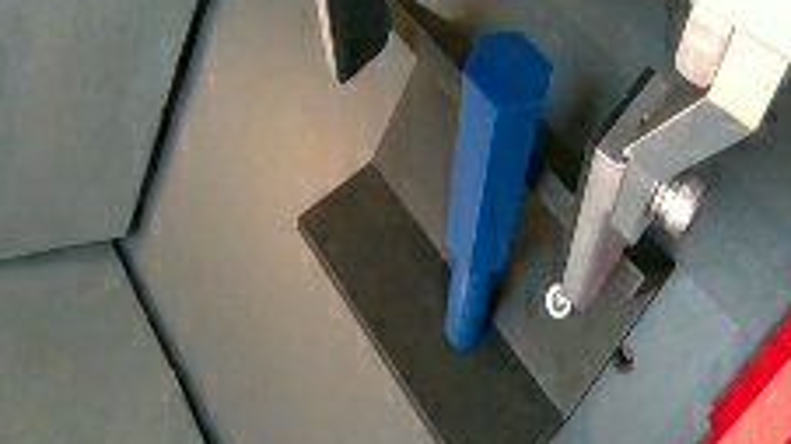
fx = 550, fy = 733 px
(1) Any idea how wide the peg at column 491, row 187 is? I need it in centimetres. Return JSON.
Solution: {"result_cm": 1.9}
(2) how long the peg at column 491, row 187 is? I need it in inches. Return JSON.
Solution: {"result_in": 3.9}
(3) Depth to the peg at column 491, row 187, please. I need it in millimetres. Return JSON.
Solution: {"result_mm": 146}
